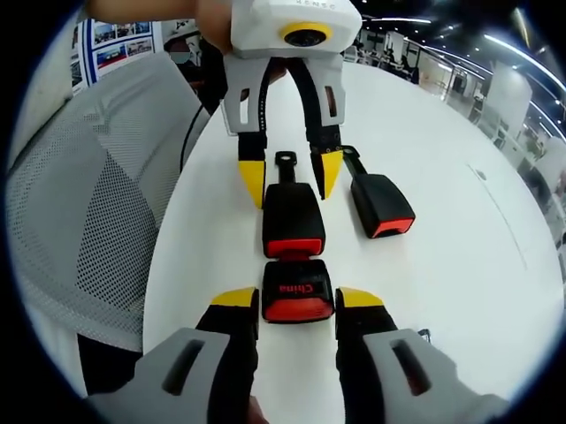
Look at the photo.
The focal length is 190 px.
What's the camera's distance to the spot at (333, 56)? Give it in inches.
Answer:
approx. 4.3 inches
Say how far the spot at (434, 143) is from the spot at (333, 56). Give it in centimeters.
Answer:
approx. 36.1 centimeters
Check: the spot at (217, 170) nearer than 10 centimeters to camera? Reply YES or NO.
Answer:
NO
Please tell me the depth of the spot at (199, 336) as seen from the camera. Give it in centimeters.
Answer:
approx. 5.5 centimeters
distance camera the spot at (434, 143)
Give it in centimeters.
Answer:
approx. 31.0 centimeters
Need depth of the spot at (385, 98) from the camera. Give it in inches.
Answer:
approx. 17.4 inches
